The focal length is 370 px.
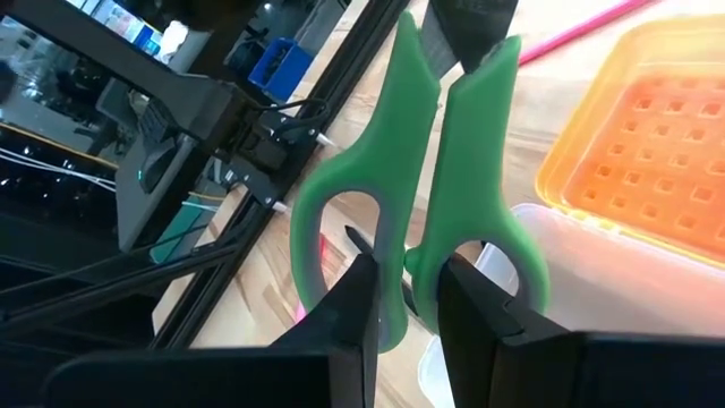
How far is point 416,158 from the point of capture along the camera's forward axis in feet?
0.314

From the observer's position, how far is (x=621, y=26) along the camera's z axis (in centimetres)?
27.3

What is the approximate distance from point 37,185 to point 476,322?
11.908ft

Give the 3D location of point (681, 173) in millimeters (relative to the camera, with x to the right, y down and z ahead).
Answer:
(175, -18, 204)

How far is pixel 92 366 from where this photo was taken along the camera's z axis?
34 millimetres

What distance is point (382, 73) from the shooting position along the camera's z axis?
0.477 m

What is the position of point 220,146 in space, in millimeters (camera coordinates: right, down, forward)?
(-184, -72, 449)

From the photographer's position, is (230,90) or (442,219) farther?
(230,90)

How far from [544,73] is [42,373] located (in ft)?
2.040

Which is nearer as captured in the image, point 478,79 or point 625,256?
point 478,79

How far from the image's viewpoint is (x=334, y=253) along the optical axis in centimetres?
38.4

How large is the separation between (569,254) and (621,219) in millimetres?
36

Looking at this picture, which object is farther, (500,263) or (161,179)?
(161,179)

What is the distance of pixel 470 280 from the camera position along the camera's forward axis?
0.083m

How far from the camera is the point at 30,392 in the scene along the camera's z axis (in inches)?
16.51

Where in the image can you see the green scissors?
[414, 194]

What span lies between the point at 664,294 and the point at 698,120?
0.104 m

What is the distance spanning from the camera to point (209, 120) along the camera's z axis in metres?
0.419
